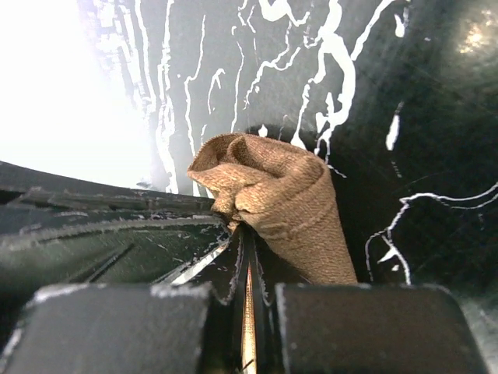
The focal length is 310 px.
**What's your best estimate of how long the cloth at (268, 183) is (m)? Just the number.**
0.067

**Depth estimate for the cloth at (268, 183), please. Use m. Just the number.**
0.101

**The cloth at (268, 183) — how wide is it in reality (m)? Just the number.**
0.033

